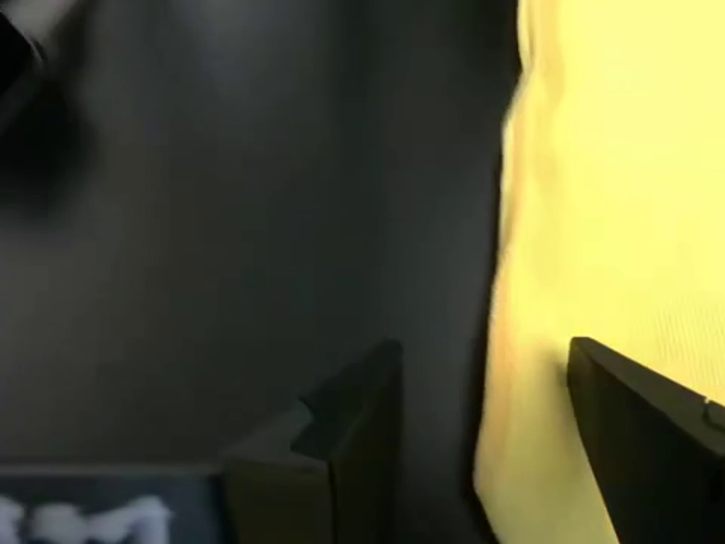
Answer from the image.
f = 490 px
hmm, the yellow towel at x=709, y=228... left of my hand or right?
right
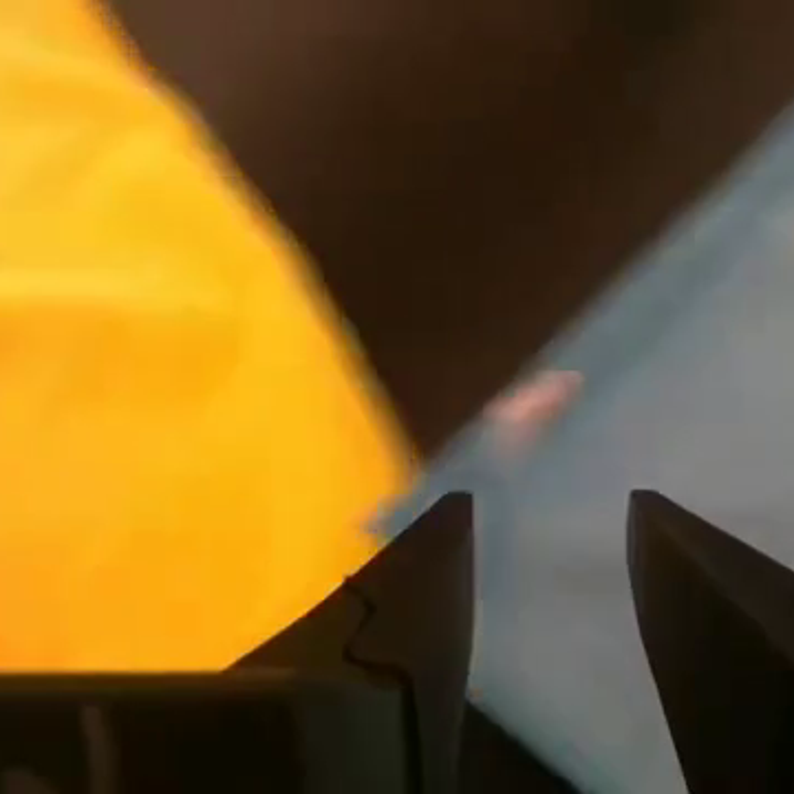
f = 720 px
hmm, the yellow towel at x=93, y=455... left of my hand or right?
left
